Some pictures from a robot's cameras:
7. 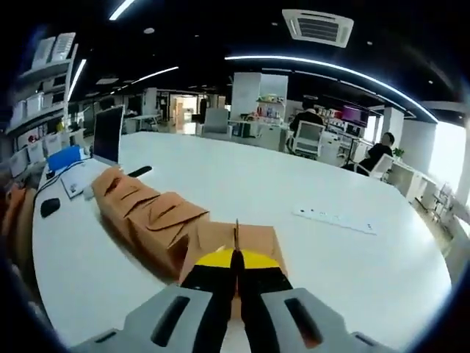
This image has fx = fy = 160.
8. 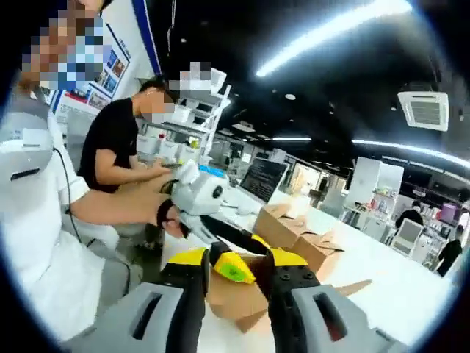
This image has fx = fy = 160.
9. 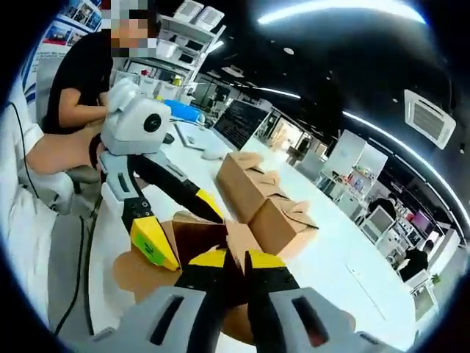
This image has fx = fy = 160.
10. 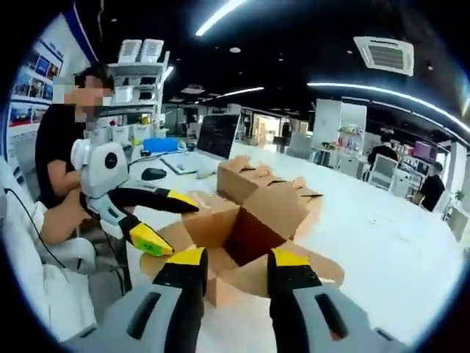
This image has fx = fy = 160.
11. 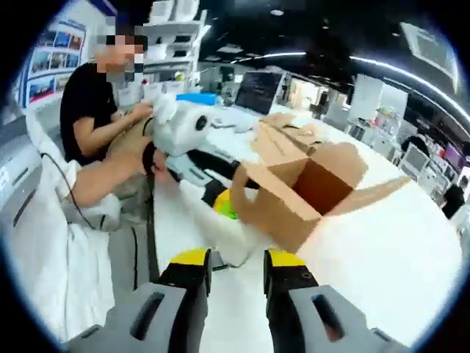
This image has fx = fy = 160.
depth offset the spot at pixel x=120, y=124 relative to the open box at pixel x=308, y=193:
27 cm.
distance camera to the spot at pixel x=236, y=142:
47 cm.
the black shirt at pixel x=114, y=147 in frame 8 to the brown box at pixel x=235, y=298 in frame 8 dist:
68 cm.
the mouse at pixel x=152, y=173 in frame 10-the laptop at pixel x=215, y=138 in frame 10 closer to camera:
The mouse.
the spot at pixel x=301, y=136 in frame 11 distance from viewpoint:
32 cm.
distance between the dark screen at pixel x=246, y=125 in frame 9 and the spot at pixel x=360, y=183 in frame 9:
358 cm.
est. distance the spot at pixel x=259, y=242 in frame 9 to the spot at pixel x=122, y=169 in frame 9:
27 cm.
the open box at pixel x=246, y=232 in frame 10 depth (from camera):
23 cm.
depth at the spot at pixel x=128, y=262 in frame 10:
17 cm.
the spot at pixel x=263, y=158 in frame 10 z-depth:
104 cm.
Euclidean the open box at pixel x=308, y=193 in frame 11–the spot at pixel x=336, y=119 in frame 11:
293 cm.
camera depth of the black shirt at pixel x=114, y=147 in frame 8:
50 cm.
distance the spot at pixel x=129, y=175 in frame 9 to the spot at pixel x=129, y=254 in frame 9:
8 cm.
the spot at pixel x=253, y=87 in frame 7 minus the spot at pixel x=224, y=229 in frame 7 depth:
431 cm.
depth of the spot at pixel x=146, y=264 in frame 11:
24 cm.
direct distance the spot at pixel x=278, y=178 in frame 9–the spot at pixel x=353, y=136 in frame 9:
546 cm.
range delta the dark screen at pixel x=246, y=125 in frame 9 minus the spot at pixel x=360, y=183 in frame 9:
-210 cm.
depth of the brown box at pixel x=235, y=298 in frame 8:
13 cm.
